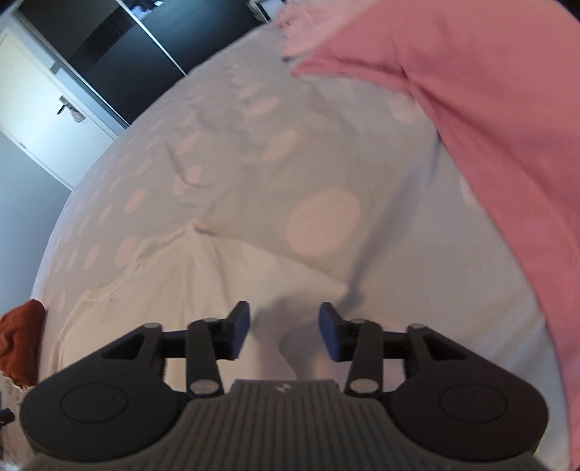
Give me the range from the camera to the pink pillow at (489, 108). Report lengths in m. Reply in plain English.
Measured from the camera, the pink pillow at (489, 108) is 0.167m away.
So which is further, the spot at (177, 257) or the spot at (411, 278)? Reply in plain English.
Seen from the camera, of the spot at (177, 257) and the spot at (411, 278) the further one is the spot at (177, 257).
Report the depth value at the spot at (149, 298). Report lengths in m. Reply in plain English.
Seen from the camera, the spot at (149, 298) lies at a depth of 0.321m.
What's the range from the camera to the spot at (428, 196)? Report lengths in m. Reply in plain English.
From where the picture was taken, the spot at (428, 196) is about 0.205m away.
